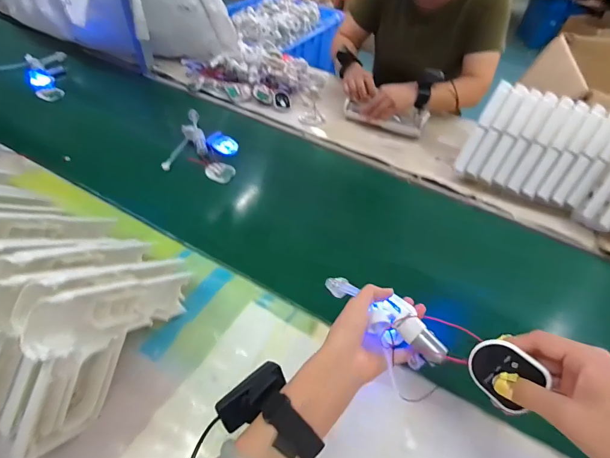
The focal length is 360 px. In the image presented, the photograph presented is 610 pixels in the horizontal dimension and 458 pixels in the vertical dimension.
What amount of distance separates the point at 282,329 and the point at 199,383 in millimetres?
132

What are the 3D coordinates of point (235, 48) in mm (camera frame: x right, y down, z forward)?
(-198, -518, 1066)

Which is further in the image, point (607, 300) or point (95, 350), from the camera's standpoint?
point (607, 300)

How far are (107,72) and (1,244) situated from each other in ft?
3.22

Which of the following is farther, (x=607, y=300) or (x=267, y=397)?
(x=607, y=300)

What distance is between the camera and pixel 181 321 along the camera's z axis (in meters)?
0.53

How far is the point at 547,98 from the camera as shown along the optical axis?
0.73 m

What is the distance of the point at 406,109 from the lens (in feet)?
3.04

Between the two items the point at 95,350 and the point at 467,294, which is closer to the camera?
the point at 95,350

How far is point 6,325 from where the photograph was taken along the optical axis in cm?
37.0

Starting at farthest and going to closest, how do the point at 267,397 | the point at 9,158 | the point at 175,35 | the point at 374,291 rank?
1. the point at 175,35
2. the point at 9,158
3. the point at 374,291
4. the point at 267,397

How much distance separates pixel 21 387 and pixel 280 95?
815 millimetres

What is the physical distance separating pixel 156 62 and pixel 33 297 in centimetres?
88.6

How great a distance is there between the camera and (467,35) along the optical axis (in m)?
0.95

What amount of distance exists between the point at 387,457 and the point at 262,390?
0.630 feet

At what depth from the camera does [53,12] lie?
108.6cm

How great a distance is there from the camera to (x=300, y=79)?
105.8 cm

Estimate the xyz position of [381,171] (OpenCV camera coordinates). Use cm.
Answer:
(16.8, -12.5, 78.5)

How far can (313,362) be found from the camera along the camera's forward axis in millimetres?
342

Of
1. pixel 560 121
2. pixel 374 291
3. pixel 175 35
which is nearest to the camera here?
pixel 374 291

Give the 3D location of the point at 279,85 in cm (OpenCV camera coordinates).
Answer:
(-6.7, -38.4, 98.7)

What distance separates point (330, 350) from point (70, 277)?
27.7 cm

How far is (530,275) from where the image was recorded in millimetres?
655
